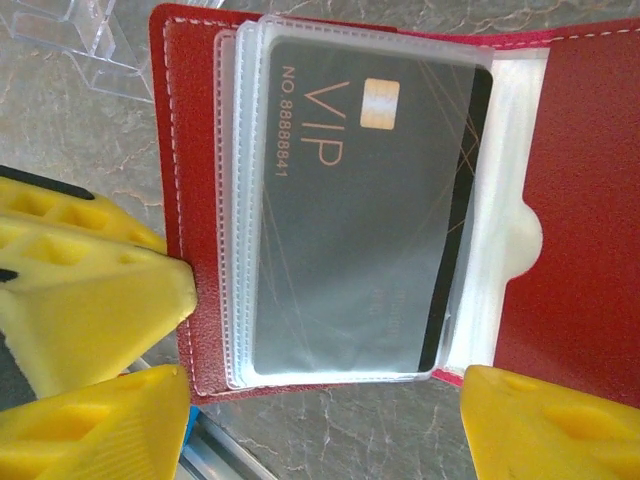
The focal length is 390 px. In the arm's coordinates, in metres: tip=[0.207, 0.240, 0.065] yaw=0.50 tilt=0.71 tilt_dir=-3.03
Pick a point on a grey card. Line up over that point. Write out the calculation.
Grey card: pixel (350, 210)
Spot straight below the gripper: (365, 355)
Offset right in the picture ≈ -0.001 m
Offset up in the picture ≈ 0.040 m
Picture right, in the arm's axes = (cos(yaw), sin(yaw)) = (cos(0.50), sin(0.50)) = (0.878, 0.479)
Picture up, in the arm's axes = (-sin(yaw), cos(yaw)) = (-0.479, 0.878)
Move = offset right · picture right + offset up · picture up = -0.001 · (0.878, 0.479) + 0.040 · (-0.479, 0.878) = (-0.020, 0.035) m
New position = tip + move = (0.207, 0.240) + (-0.020, 0.035) = (0.187, 0.275) m
Distance to move = √((-0.020)² + 0.035²) = 0.040 m
Lined up to begin with (within 0.02 m)? 0.040 ≥ 0.02, so no
